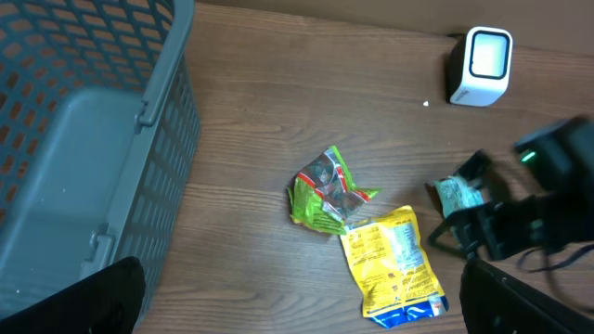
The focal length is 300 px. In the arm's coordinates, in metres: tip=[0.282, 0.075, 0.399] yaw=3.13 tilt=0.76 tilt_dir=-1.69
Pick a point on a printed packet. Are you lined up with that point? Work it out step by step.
Printed packet: at (386, 256)
Going straight down, the gripper lands at: (270, 263)
Gap right in the image ≈ 0.186 m
Gap up in the image ≈ 0.013 m
Image right, in the arm's axes = (cos(yaw), sin(yaw)) = (cos(3.13), sin(3.13)) = (-1.000, 0.012)
Image up, in the arm's axes = (-sin(yaw), cos(yaw)) = (-0.012, -1.000)
Move = gap right × image right + gap up × image up = 0.186 × (-1.000, 0.012) + 0.013 × (-0.012, -1.000) = (-0.186, -0.011) m
Target = tip + move = (0.282, 0.075) + (-0.186, -0.011) = (0.096, 0.064) m
Length of the move = √((-0.186)² + (-0.011)²) = 0.186 m
Lined up (within 0.02 m)? 0.186 ≥ 0.02, so no
